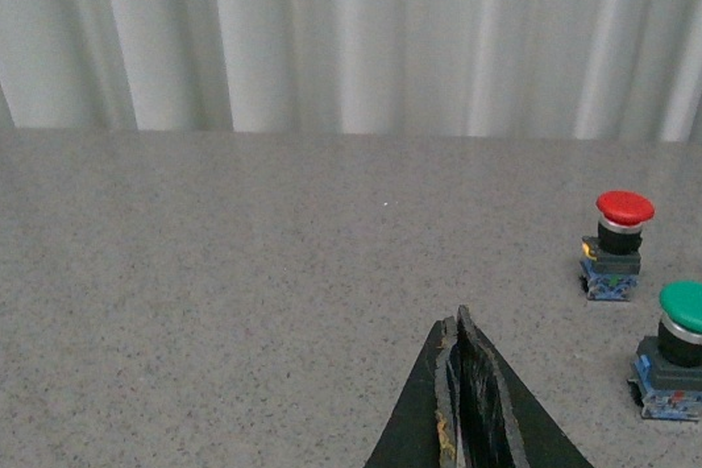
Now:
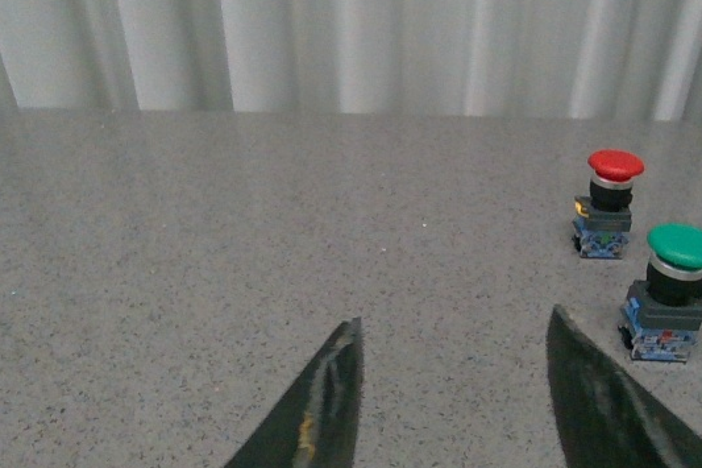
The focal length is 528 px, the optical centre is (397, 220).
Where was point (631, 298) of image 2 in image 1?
[641, 355]
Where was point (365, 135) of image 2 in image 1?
[367, 158]
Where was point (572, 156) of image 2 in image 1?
[578, 182]
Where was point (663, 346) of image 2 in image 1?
[674, 405]
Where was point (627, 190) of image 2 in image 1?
[636, 234]
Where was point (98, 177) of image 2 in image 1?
[95, 206]
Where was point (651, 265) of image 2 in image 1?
[663, 324]
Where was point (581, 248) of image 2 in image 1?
[588, 290]
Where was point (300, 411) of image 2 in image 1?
on the gripper
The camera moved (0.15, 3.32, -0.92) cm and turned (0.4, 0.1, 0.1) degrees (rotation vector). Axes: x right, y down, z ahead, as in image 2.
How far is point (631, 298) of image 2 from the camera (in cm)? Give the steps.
In image 1: (641, 355)
Lens distortion: small
Corrected for the turn = (641, 355) rotated by (-0.4, -0.1, -0.1) degrees = (641, 358)
Disparity in y = 358 − 298 = 60 px
Pixels from centre = 358 − 220 = 138 px
Depth = (focal length × move down − pixels from centre × move ahead) / disparity = (528 × 3.32 − 138 × (-0.92)) / 60 = (1752.96 − (-126.96)) / 60 = 1879.92 / 60 = 31.3 cm
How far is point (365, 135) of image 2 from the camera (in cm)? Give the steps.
In image 1: (367, 158)
Lens distortion: small
Corrected for the turn = (367, 158) rotated by (-0.4, -0.1, -0.1) degrees = (366, 162)
Disparity in y = 162 − 135 = 27 px
Pixels from centre = 162 − 220 = -58 px
Depth = (focal length × move down − pixels from centre × move ahead) / disparity = (528 × 3.32 − (-58) × (-0.92)) / 27 = (1752.96 − 53.36) / 27 = 1699.6 / 27 = 62.9 cm
